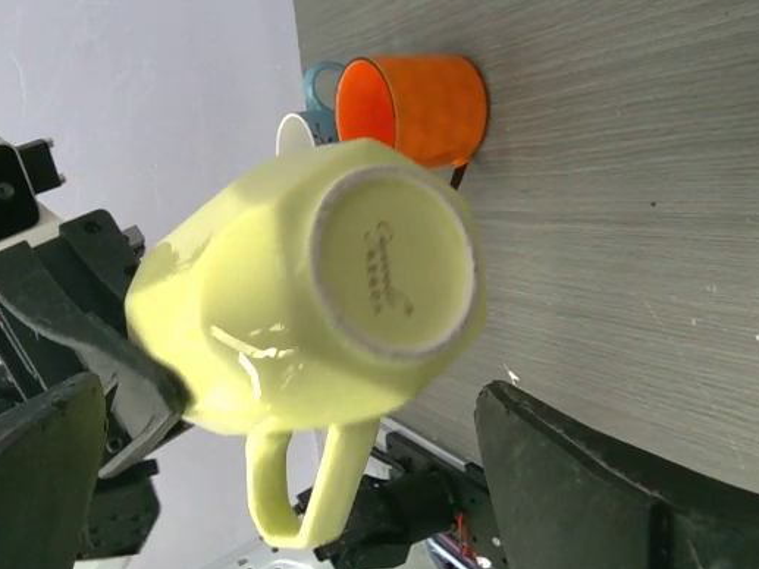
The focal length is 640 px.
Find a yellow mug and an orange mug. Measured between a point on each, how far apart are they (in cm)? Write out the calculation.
Yellow mug: at (307, 301), depth ≈ 13.5 cm
Orange mug: at (411, 98), depth ≈ 43.5 cm
Gap in the image plane ≈ 16.2 cm
Depth gap = 43.5 - 13.5 = 30.0 cm
Distance = sqrt(gap in the image plane^2 + depth gap^2) = sqrt(16.2^2 + 30.0^2) = 34.1 cm
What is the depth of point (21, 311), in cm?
23.7
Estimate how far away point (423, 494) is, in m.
0.598
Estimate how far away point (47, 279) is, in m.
0.247
